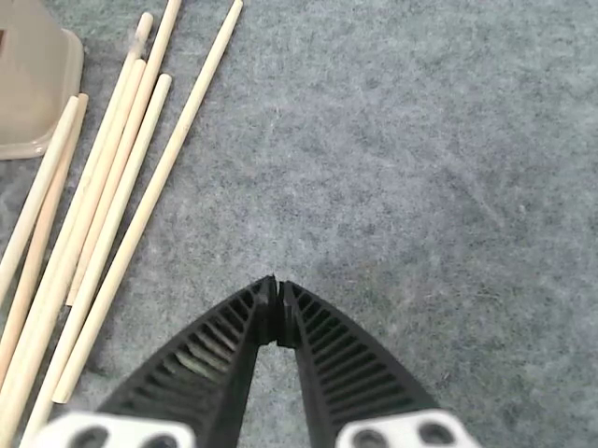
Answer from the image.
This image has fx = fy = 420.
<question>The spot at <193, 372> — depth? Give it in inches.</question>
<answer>3.5</answer>
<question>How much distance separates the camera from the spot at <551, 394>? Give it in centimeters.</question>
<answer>14.7</answer>
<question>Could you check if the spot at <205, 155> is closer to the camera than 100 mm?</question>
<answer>no</answer>
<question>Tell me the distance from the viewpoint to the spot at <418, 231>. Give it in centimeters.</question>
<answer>17.0</answer>
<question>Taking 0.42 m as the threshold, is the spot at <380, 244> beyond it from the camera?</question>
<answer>no</answer>
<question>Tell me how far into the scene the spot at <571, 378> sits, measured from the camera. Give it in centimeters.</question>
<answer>14.8</answer>
